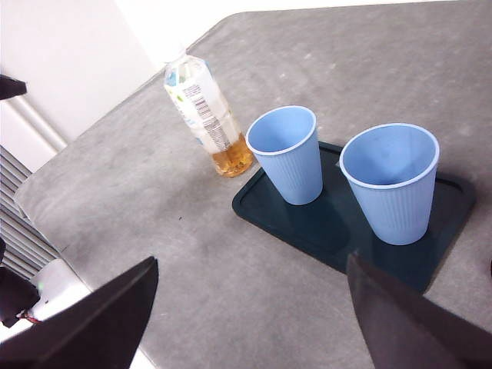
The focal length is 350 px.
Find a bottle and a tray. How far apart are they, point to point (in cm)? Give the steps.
Bottle: at (190, 84), depth: about 41.2 cm
Tray: at (328, 228), depth: about 40.5 cm
Gap across the image: about 23.5 cm
Depth gap = 41.2 - 40.5 = 0.7 cm
Straight-line distance = sqrt(gap across the image^2 + depth gap^2) = sqrt(23.5^2 + 0.7^2) = 23.5 cm
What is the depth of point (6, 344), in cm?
7.1
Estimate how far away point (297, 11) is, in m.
0.845
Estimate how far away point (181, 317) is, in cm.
40.2
